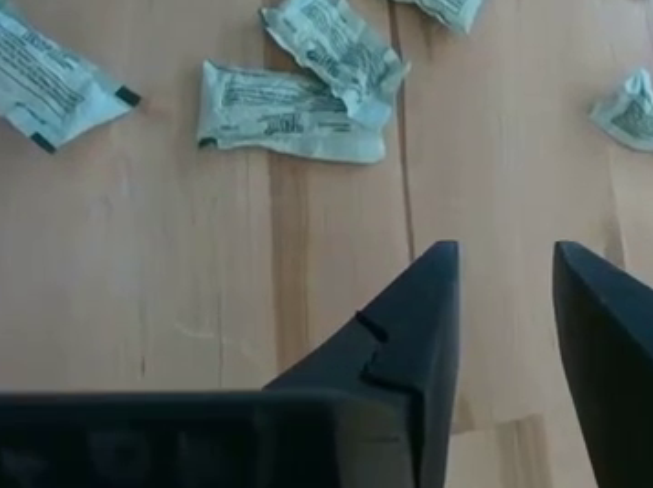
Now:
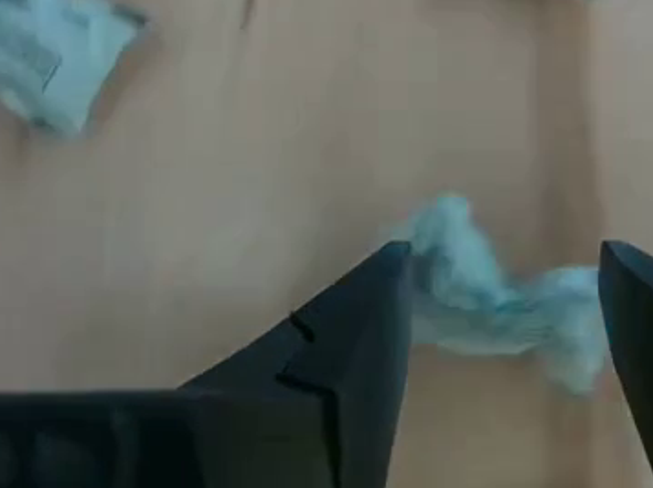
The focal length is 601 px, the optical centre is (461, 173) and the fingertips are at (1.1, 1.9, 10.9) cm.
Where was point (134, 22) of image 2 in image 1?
out of view
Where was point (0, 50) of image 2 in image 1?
out of view
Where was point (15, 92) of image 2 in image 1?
[441, 15]
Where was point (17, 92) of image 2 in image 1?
[442, 15]
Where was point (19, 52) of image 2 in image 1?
out of view
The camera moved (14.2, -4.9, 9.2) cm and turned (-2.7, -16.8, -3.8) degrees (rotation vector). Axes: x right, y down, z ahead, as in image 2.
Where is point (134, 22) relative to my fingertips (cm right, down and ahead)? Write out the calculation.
Match in image 1: out of view, so can't triangulate
Depth by eye ≈ 11.6 cm
Right of the camera = (x - centre x) · depth / focal length = (134 - 461) · 11.6 / 601 = -6.3 cm
Down from the camera = (y - centre y) · depth / focal length = (22 - 173) · 11.6 / 601 = -2.9 cm
Offset = (right, down, depth) - fingertips = (-6.3, -2.9, 11.6) - (1.1, 1.9, 10.9) = (-7.4, -4.8, 0.7) cm
Between the fingers? no
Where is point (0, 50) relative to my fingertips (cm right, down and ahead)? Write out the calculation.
Match in image 1: out of view, so can't triangulate
Depth by eye ≈ 11.0 cm
Right of the camera = (x - centre x) · depth / focal length = (0 - 461) · 11.0 / 601 = -8.4 cm
Down from the camera = (y - centre y) · depth / focal length = (50 - 173) · 11.0 / 601 = -2.3 cm
Offset = (right, down, depth) - fingertips = (-8.4, -2.3, 11.0) - (1.1, 1.9, 10.9) = (-9.5, -4.2, 0.1) cm
Between the fingers? no
